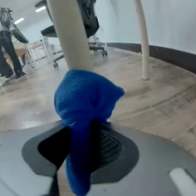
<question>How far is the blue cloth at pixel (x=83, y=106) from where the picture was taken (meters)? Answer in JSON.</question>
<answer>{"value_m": 0.086}</answer>
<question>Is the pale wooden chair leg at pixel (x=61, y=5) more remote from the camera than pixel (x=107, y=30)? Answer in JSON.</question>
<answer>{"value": false}</answer>
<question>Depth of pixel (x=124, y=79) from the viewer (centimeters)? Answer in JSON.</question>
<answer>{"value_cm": 38.5}</answer>
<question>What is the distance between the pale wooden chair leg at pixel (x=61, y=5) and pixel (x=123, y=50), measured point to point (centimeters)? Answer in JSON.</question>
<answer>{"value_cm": 100.7}</answer>
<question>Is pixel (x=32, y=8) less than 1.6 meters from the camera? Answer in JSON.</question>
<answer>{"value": false}</answer>
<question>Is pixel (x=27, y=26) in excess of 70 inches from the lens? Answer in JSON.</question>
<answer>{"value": true}</answer>
